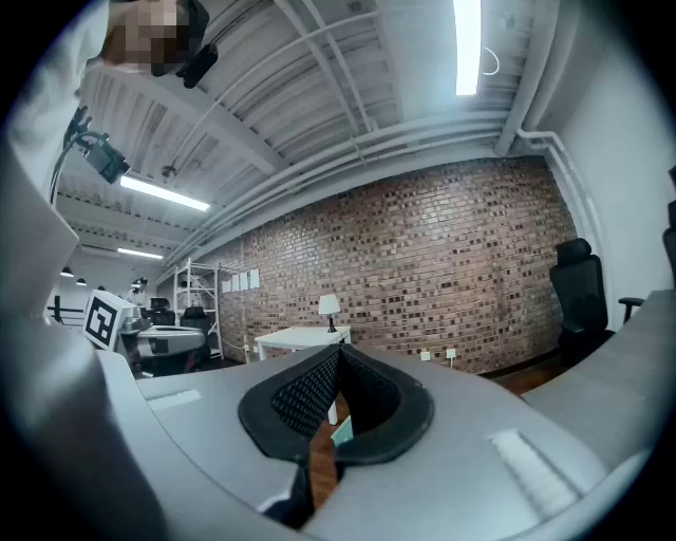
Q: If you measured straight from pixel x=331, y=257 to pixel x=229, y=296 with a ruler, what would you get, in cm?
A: About 207.3cm.
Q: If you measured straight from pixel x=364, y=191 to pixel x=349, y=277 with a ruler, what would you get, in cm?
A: About 103.9cm.
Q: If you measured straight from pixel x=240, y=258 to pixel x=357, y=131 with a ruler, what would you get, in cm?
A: About 254.4cm.
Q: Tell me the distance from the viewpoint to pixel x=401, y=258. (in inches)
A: 60.9in from the camera.
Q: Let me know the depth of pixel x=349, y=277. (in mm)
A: The depth is 1725mm.
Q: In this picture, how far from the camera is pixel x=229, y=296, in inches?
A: Approximately 97.3in.
